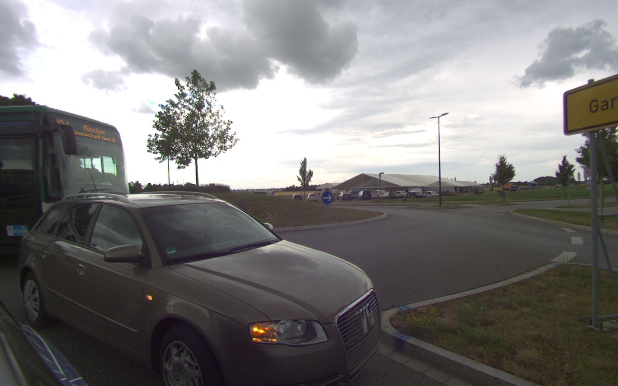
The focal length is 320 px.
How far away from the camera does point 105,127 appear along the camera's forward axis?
307 inches

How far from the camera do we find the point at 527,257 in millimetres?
6630

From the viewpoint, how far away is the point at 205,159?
2314cm

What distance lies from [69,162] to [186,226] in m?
6.51

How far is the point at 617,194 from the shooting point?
193 ft

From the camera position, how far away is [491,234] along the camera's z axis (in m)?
10.2

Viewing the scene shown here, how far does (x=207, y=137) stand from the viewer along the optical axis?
18.4 metres

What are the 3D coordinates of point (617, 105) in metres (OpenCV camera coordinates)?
(2.86, -0.76, 2.93)

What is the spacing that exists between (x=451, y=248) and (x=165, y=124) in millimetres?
18444

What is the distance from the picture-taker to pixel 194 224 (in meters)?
3.73

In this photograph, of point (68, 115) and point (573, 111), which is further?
point (68, 115)

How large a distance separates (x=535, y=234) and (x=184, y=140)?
17177 mm

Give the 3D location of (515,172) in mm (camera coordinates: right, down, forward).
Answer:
(27098, -2372, 41224)

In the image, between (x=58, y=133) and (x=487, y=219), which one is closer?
(x=58, y=133)

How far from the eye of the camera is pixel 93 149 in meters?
7.23

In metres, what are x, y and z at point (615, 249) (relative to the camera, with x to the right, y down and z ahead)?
(7.20, 1.30, 7.44)

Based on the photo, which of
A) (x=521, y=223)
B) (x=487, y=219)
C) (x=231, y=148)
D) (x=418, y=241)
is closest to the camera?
(x=418, y=241)

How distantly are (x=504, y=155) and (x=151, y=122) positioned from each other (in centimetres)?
4208

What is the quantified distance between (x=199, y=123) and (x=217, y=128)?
191 cm

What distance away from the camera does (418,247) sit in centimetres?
786

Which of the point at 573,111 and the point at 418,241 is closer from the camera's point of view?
the point at 573,111

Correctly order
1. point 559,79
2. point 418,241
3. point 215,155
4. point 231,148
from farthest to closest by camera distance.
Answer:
point 215,155, point 231,148, point 418,241, point 559,79

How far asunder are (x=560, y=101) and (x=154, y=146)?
66.0 feet
